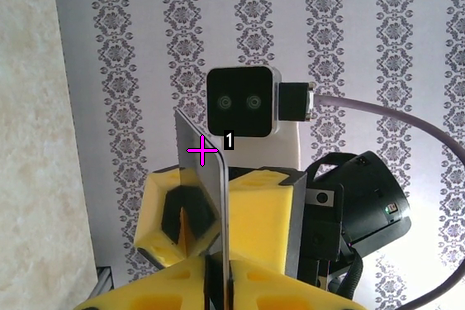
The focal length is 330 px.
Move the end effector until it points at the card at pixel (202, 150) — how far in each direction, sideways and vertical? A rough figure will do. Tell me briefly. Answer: 0 centimeters left and 4 centimeters up in the gripper frame.
